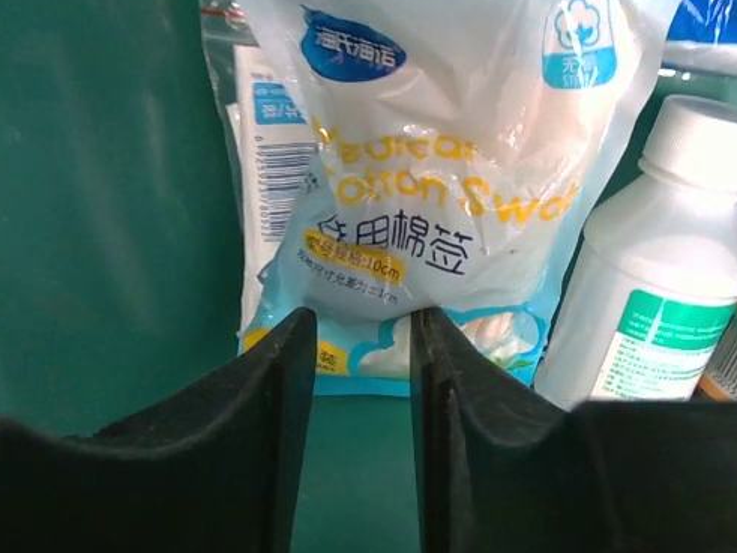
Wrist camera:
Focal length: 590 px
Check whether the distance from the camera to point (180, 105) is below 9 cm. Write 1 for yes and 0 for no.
0
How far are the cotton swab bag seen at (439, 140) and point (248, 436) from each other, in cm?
6.9 cm
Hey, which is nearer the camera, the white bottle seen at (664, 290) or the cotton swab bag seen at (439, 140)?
The cotton swab bag
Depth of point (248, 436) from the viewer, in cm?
8.1 cm
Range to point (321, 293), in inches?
5.7 in
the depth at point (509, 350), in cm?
16.3 cm
